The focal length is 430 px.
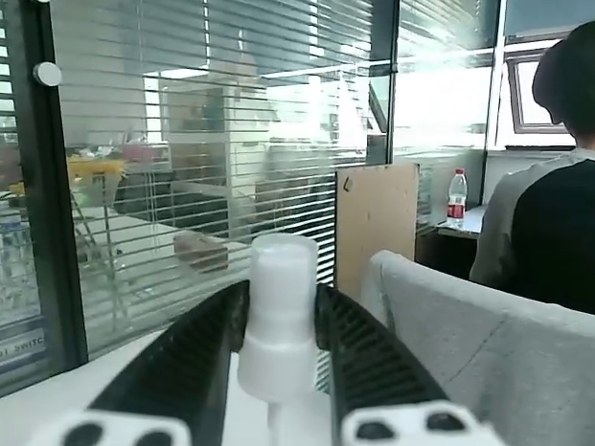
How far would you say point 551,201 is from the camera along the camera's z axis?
736 mm

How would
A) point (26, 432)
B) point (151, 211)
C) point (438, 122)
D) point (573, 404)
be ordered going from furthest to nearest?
point (438, 122), point (151, 211), point (26, 432), point (573, 404)

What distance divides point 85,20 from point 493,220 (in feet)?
2.50

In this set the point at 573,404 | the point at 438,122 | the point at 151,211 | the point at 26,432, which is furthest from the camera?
the point at 438,122

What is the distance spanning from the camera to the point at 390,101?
122.3cm

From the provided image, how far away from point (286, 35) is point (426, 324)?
2.182ft

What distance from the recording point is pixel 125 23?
63.6 cm

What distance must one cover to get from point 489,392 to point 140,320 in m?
0.54

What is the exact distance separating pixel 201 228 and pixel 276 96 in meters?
0.32

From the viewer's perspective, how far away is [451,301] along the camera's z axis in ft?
1.50

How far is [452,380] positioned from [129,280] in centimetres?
50.0

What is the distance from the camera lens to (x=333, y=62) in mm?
1016

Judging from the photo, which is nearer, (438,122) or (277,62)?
(277,62)

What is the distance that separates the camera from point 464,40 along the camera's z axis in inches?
60.69

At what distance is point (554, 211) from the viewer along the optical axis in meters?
0.73

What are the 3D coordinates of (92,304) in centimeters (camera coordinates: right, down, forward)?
(-31.3, 12.5, 66.3)

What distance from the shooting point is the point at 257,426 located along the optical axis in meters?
0.53

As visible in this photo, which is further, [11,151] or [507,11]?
[507,11]

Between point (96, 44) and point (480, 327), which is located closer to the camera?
point (480, 327)

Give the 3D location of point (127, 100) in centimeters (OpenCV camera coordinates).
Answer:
(-25.7, -18.5, 65.5)

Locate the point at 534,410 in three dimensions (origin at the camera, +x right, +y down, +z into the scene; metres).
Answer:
(0.222, 0.176, 0.416)

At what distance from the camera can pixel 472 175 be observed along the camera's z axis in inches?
69.87

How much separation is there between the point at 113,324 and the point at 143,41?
446 mm
